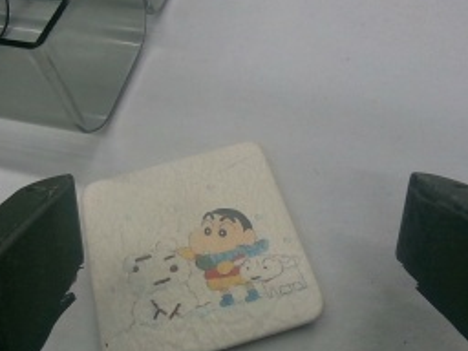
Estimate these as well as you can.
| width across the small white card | 5.7 centimeters |
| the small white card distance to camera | 10.7 centimeters |
